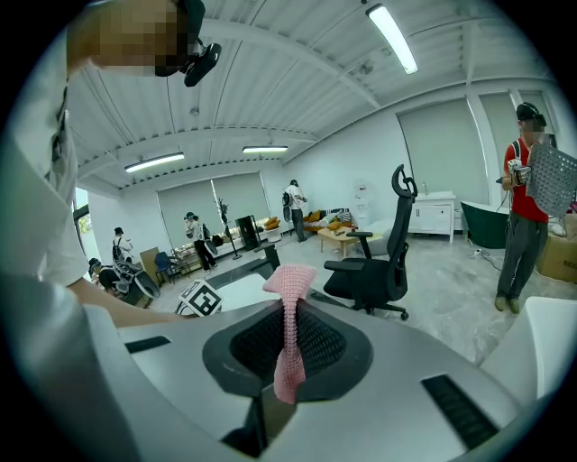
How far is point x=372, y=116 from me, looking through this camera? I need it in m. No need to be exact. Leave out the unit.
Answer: 2.23
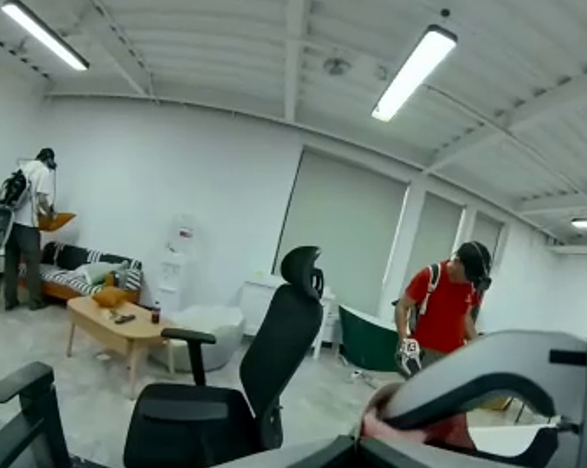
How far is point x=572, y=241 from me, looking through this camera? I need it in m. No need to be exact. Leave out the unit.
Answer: 3.12
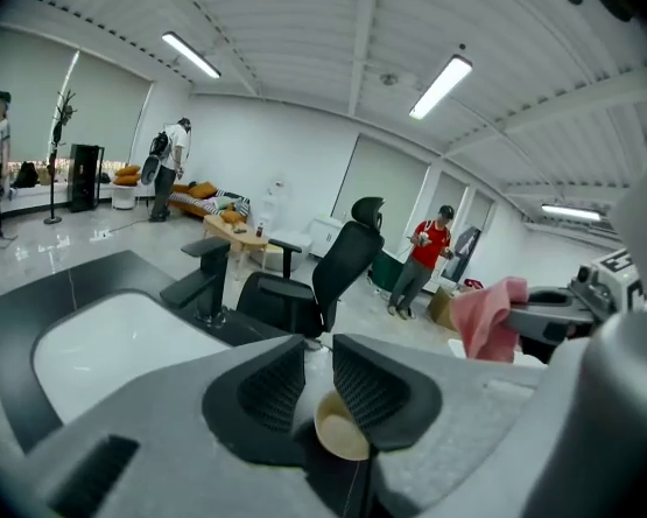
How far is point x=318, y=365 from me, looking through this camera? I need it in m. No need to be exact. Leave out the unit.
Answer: 0.35
